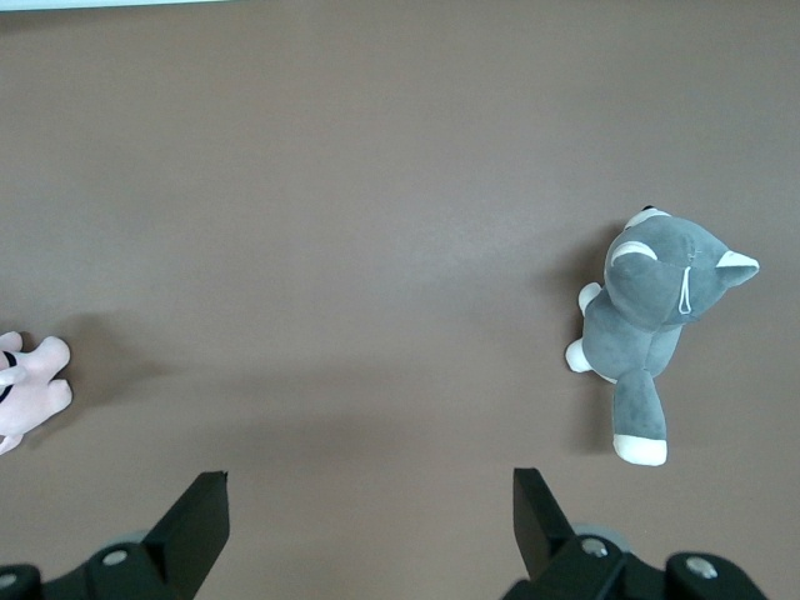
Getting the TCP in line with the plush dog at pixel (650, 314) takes 26.3 cm to the right and 1.0 cm up.
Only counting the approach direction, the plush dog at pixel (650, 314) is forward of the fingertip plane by 32.2 cm.
